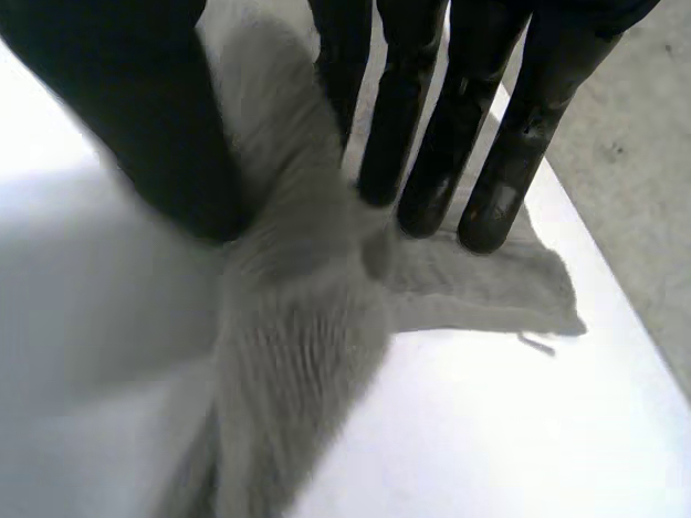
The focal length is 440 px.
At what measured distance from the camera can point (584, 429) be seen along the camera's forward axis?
0.40 m

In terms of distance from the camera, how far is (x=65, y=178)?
226mm

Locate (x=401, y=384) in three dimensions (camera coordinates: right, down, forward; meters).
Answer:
(0.040, 0.089, 0.310)

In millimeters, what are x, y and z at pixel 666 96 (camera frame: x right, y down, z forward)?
(373, -189, 501)

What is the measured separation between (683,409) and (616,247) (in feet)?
0.69

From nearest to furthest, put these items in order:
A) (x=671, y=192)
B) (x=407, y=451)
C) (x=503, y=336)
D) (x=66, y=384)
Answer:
(x=66, y=384), (x=407, y=451), (x=503, y=336), (x=671, y=192)

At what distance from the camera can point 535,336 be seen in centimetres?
41.5

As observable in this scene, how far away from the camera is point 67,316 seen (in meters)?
0.21

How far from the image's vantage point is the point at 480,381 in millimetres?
352

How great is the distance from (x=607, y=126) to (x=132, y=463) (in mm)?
608

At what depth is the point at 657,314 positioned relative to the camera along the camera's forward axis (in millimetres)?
547

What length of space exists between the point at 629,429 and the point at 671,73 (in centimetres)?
40.0

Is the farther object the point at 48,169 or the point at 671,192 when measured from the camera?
the point at 671,192

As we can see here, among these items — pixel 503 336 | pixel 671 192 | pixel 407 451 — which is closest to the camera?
pixel 407 451

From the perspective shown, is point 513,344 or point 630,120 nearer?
point 513,344

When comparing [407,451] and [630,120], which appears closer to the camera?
[407,451]

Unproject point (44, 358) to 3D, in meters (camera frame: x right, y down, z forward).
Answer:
(-0.137, 0.045, 0.196)

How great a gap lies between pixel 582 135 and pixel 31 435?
0.63 meters

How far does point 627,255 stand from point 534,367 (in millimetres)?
268

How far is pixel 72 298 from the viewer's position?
0.21 m

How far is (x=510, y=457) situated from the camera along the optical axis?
340 millimetres

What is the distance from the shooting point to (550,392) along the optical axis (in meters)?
0.40

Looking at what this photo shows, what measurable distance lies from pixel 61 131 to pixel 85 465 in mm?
172
